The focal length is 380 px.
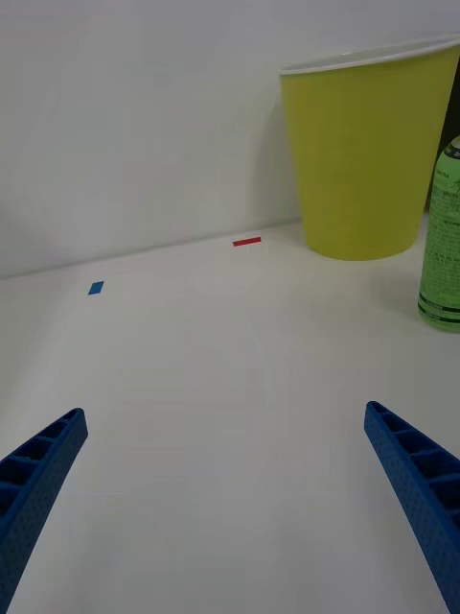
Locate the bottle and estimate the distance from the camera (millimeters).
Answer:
(443, 240), 320 millimeters

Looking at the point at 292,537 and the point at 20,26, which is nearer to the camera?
the point at 292,537

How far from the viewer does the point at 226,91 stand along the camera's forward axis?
52.7cm

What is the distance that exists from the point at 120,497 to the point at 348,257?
15.43 inches

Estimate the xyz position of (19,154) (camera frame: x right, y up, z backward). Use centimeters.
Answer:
(-30.6, 22.5, -54.6)

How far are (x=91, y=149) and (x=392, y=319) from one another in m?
0.474

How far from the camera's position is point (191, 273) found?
551 mm

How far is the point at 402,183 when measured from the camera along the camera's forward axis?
438 mm

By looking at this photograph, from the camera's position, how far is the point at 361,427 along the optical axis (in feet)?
0.923

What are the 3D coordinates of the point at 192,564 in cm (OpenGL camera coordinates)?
(-2.1, -15.0, -21.9)

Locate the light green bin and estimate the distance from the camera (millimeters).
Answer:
(365, 153), 413 millimeters

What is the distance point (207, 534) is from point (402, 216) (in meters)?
0.416

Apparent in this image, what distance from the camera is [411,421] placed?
278 millimetres

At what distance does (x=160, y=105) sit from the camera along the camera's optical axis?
0.528m

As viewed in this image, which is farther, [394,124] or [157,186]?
[157,186]

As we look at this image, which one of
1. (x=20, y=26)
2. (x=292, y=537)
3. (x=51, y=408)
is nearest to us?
(x=292, y=537)

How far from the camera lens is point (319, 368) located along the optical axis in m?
0.346

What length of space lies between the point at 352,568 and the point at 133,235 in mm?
554

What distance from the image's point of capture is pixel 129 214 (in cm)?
61.2
